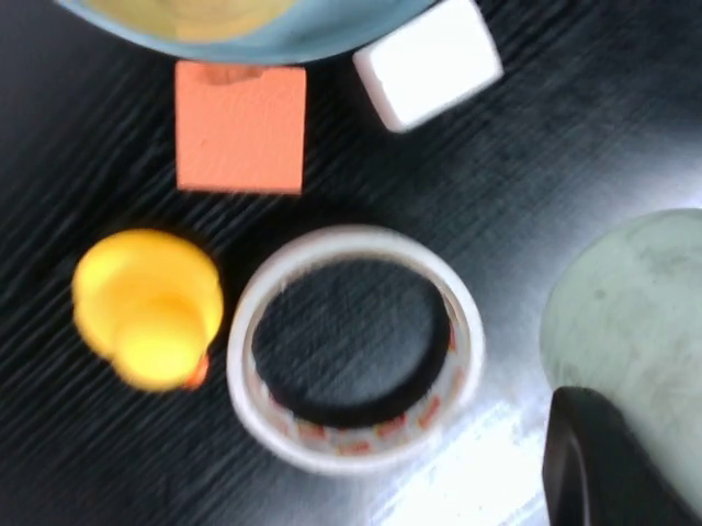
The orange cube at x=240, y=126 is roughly 4.2 centimetres across.
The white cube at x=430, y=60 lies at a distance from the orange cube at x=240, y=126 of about 6.8 centimetres.
